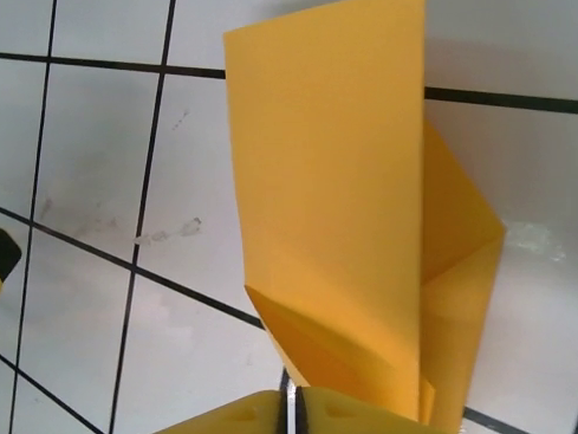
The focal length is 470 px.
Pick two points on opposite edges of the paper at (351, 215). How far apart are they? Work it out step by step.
Physical size ~ 8.7 cm
Edges: (241, 227), (482, 202)
Size in the image = sqrt((482 - 241)**2 + (227 - 202)**2) = 242 px
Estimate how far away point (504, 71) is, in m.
0.14
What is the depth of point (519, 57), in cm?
14.1
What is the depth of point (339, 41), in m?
0.12
